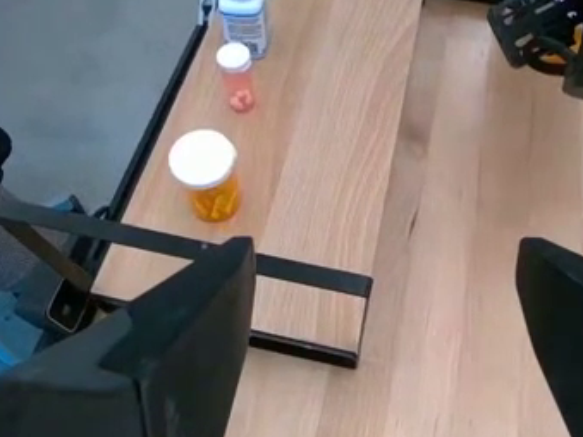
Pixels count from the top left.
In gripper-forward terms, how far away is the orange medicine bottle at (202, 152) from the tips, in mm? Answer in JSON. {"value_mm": 266}
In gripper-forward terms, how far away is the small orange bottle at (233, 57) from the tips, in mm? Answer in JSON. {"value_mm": 341}
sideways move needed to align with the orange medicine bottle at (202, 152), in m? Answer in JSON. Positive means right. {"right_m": -0.102}
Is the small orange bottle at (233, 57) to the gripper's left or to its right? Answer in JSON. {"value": "left"}
